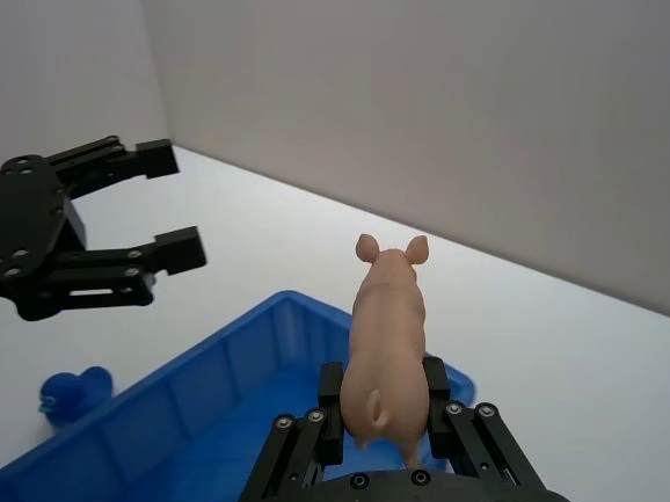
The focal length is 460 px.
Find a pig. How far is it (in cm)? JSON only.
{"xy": [385, 400], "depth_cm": 14.7}
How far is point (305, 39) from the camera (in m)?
0.604
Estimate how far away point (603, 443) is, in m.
0.338
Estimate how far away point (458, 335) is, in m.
0.440
